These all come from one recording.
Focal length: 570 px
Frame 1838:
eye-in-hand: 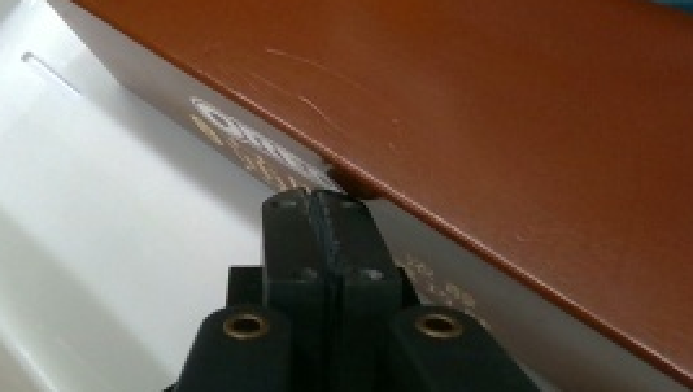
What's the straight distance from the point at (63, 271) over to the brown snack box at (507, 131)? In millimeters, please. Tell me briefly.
Close to 127 millimetres.

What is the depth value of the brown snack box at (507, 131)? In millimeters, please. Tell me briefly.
About 88 millimetres.

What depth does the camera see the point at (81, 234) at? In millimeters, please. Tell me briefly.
About 156 millimetres from the camera.

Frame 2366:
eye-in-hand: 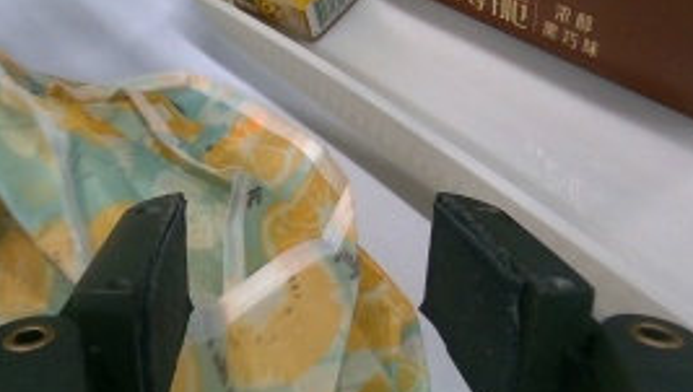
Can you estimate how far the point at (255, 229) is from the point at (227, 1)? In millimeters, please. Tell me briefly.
Just about 196 millimetres.

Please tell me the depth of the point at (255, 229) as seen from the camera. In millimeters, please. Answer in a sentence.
I'd estimate 176 millimetres.

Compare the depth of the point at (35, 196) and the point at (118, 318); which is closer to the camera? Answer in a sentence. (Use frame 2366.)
The point at (118, 318) is in front.

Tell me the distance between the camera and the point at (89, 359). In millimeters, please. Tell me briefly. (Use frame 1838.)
Somewhere near 141 millimetres.

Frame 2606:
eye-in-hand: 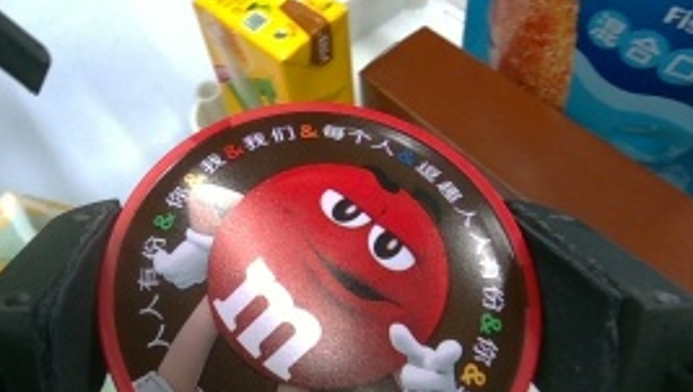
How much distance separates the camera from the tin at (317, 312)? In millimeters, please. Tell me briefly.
82 millimetres from the camera.

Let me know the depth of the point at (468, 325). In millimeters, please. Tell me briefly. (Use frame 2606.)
Maybe 85 millimetres.

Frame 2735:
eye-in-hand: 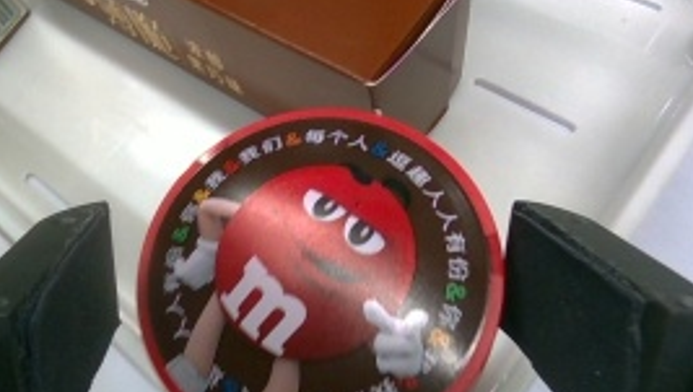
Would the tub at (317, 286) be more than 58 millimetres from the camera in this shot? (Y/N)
Y

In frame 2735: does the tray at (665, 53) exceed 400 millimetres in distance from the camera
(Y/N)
N

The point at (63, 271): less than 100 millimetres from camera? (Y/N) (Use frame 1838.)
N

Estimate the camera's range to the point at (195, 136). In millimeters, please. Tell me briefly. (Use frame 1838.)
Somewhere near 159 millimetres.

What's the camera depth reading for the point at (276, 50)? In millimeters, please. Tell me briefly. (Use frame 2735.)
Somewhere near 148 millimetres.

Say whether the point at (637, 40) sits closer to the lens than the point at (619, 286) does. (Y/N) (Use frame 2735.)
N

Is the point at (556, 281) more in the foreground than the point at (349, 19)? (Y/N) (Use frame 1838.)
Y

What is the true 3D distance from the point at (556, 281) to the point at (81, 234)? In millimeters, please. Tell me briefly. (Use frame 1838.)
About 130 millimetres.

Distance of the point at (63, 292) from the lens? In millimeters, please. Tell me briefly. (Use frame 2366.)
Approximately 240 millimetres.

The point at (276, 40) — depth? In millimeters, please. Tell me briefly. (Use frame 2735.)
About 144 millimetres from the camera.

